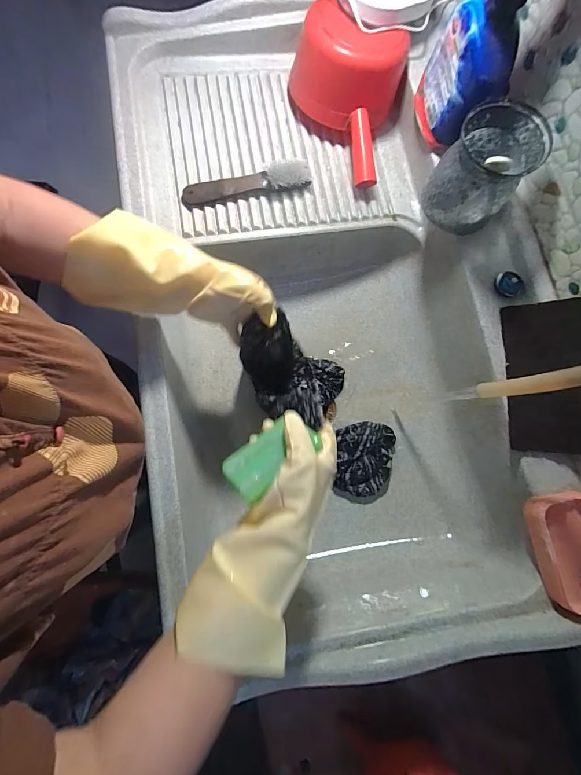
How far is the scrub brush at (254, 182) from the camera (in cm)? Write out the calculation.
Edges: (180, 196), (310, 171)
Actual span across the line of sight ≈ 21.3 cm
Span in the image = √((310 - 180)² + (196 - 171)²) = 132 px
Focal length ≈ 360 px
Depth = focal length · actual span / span in the image = 360 · 21.3 / 132 = 58.1 cm
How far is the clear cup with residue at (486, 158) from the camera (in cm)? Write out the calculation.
Edges: (534, 108), (429, 222)
Actual span across the line of sight ≈ 19.9 cm
Span in the image = √((534 - 429)² + (222 - 108)²) = 155 px
Depth = focal length · actual span / span in the image = 360 · 19.9 / 155 = 46.2 cm
